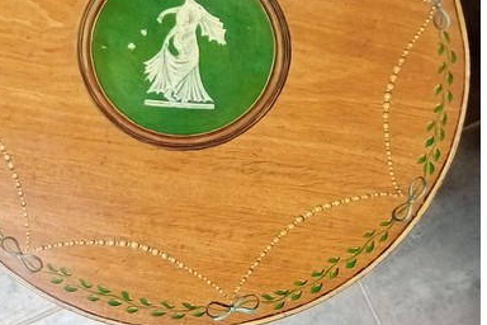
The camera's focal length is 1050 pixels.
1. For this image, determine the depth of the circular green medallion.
The circular green medallion sits about 93.7 cm away.
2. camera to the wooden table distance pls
It's about 93.7 cm away.
